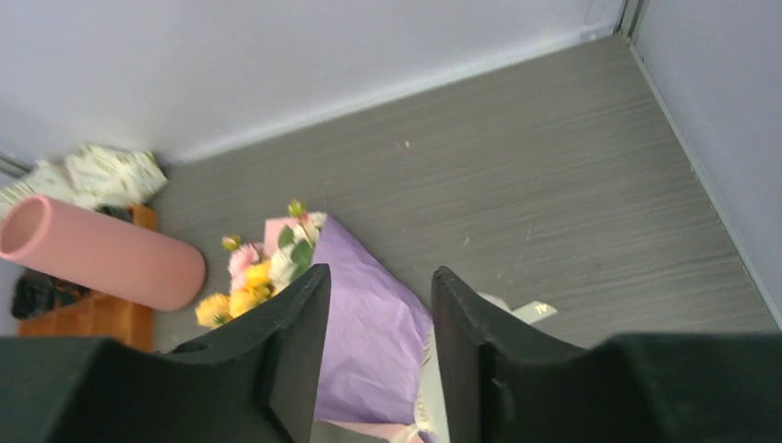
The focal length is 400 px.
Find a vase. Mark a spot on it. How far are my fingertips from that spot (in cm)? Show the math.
Where the fingertips would meet: at (378, 275), depth ≈ 14.9 cm
Vase: at (61, 239), depth ≈ 49.4 cm
Ahead = object depth - fingertip depth = 49.4 - 14.9 = 34.5 cm
Right of the fingertips ≈ -40.4 cm
Down from the fingertips ≈ -0.2 cm
Total distance = sqrt(ahead^2 + right^2 + down^2) = sqrt(34.5^2 + (-40.4)^2 + (-0.2)^2) = 53.1 cm
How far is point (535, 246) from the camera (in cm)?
57.8
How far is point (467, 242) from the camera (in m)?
0.610
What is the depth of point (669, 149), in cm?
57.6
